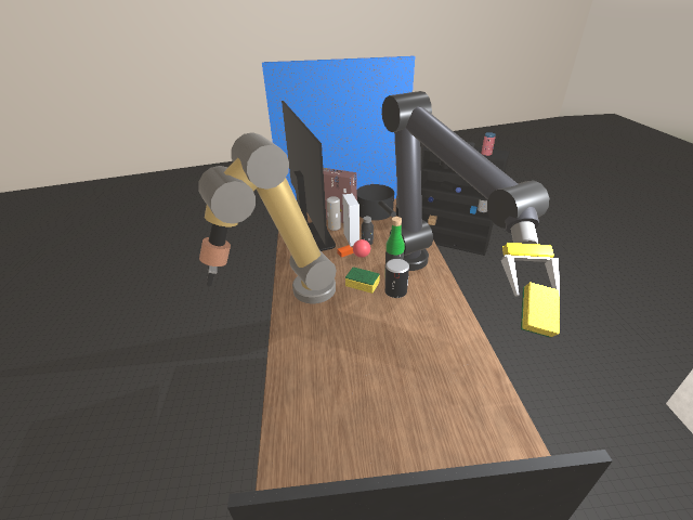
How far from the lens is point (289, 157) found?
157.7 cm

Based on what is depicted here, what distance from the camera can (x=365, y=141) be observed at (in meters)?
1.791

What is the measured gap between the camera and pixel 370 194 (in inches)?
69.12

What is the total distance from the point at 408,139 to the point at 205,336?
1.731 meters

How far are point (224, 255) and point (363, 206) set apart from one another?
782mm

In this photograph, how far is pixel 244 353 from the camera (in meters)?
2.156

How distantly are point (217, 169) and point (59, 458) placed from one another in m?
1.645

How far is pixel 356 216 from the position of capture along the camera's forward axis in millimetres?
1417

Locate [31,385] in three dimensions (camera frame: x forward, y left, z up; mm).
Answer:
(2013, 1670, -664)

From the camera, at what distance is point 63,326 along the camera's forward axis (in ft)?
7.770

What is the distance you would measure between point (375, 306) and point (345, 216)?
0.425m

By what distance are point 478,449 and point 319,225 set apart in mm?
784

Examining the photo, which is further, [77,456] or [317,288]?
[77,456]

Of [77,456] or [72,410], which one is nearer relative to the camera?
[77,456]

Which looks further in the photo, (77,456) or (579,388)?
(579,388)

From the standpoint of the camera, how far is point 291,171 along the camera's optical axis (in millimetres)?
1598

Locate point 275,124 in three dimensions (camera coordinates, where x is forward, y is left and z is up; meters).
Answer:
(1.704, 0.319, 0.611)

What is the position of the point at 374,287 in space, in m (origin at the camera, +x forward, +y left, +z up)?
(1.251, -0.091, -0.091)

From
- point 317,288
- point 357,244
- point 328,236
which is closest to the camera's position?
point 317,288

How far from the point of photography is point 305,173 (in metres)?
1.318

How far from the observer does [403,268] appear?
3.870ft

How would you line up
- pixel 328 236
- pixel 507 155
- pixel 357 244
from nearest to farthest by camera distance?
pixel 357 244 → pixel 328 236 → pixel 507 155

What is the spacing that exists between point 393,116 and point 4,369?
2479 millimetres
